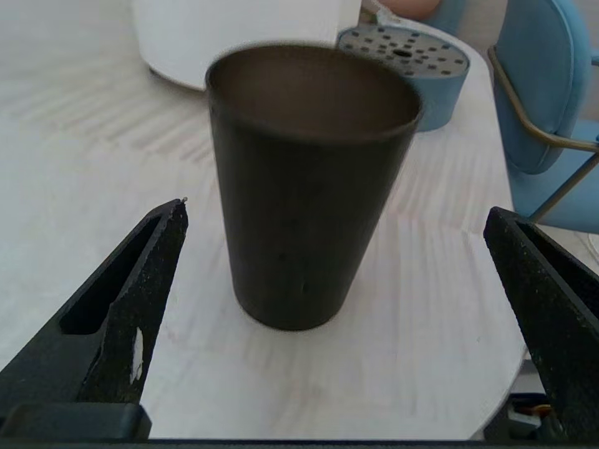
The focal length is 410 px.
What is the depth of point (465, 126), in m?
0.40
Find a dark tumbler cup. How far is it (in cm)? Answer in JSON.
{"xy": [316, 110], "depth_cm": 17.9}
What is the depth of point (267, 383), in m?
0.19
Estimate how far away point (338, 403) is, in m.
0.19
